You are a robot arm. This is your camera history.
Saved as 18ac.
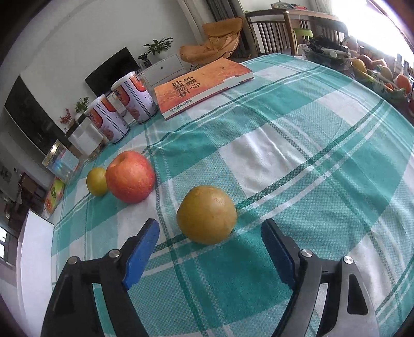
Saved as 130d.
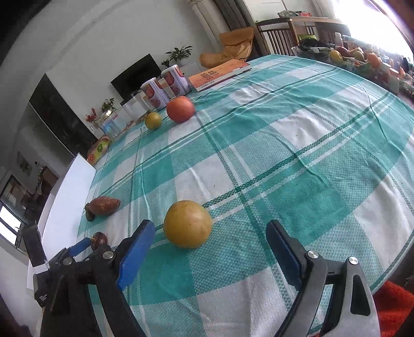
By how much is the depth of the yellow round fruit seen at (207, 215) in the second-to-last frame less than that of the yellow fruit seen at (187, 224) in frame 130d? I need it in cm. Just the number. 2.7
